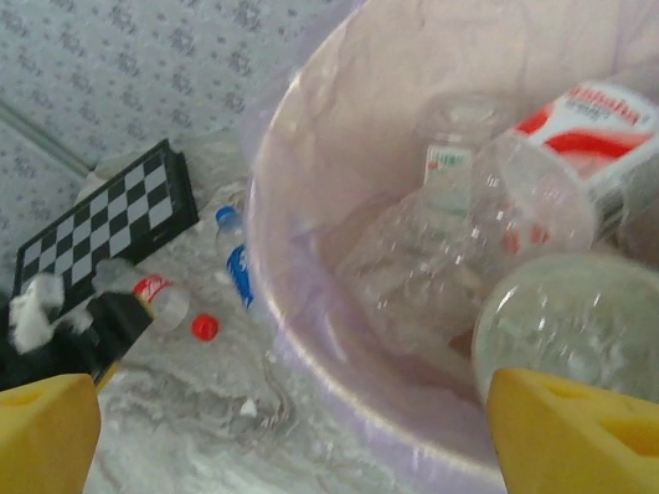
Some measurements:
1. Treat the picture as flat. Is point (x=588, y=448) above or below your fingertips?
In the picture, point (x=588, y=448) is below the fingertips.
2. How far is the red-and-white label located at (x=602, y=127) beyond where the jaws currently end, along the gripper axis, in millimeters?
139 mm or so.
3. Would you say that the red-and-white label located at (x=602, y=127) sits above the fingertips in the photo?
Yes.
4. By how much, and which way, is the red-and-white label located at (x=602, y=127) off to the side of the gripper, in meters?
From here, 0.139 m right.
